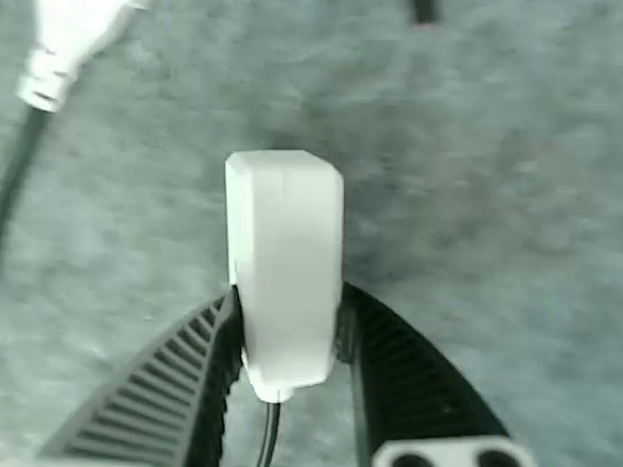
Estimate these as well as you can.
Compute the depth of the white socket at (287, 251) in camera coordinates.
About 10.8 cm.
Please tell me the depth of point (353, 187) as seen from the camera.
About 12.9 cm.
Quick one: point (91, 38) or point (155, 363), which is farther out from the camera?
Point (91, 38).
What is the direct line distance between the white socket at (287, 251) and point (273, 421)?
About 5.9 cm.
